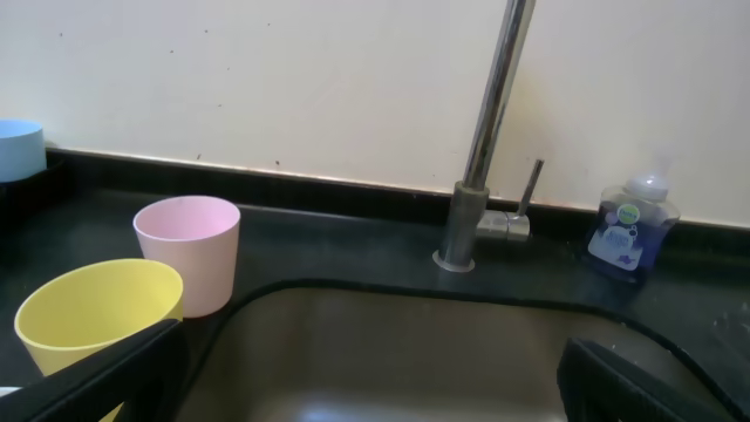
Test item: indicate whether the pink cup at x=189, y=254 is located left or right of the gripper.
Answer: Left.
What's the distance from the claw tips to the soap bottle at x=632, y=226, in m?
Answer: About 0.391 m.
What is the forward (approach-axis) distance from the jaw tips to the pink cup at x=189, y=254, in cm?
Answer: About 13.1 cm.
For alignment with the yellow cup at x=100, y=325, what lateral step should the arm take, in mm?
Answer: Left by 176 mm.
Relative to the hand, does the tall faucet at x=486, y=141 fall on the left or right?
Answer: Right.
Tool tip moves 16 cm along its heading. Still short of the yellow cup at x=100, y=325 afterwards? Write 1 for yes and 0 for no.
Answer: 0
